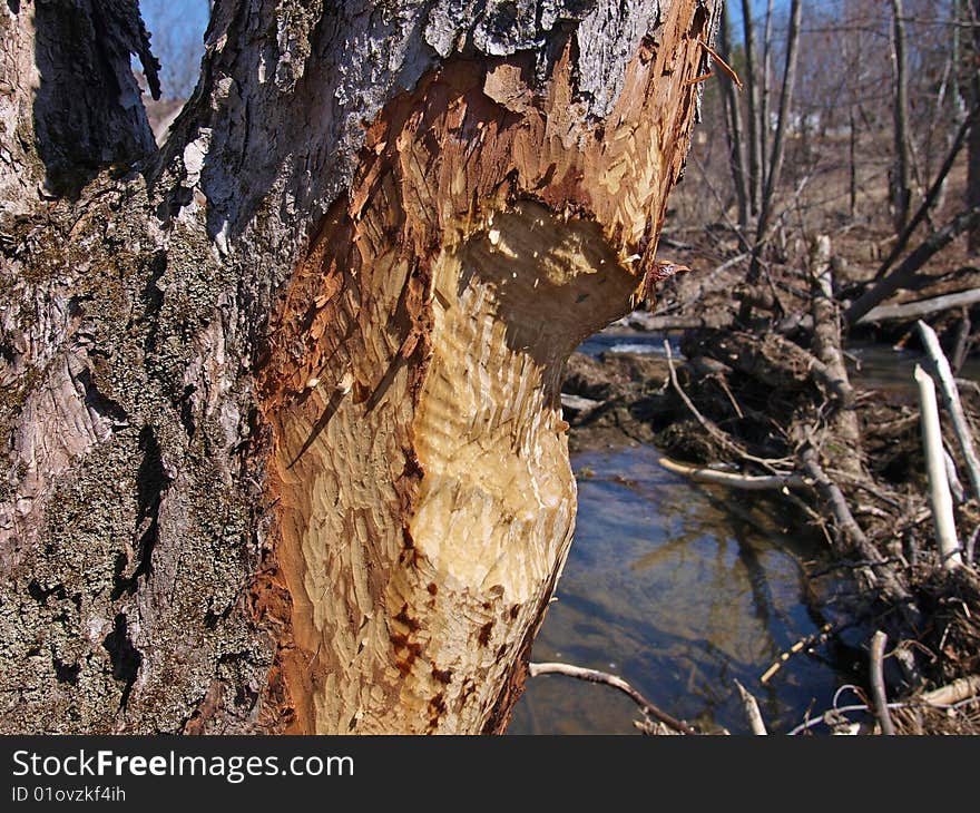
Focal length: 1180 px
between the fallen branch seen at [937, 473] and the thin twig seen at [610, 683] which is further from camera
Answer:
The fallen branch
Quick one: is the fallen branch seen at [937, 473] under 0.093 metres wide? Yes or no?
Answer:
Yes
